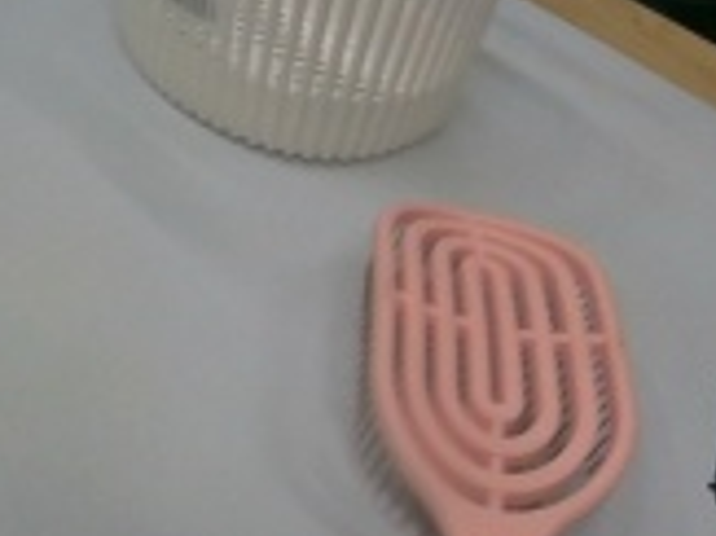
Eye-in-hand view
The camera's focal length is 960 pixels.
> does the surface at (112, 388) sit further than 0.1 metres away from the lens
Yes.
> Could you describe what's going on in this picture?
A pink hairbrush with looping cut-out slots lies bristles-down on a pale grey surface. Behind it stands a cream-coloured ribbed container, only partly in view. A strip of light brown edging and something dark show in the top right corner, and the whole picture is a bit blurry.
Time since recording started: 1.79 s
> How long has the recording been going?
1.79 seconds
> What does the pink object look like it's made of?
It looks like it's made of plastic.
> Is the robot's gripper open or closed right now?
I can't tell, because no gripper is visible in the photo.
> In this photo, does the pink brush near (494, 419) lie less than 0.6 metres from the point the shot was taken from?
Yes.
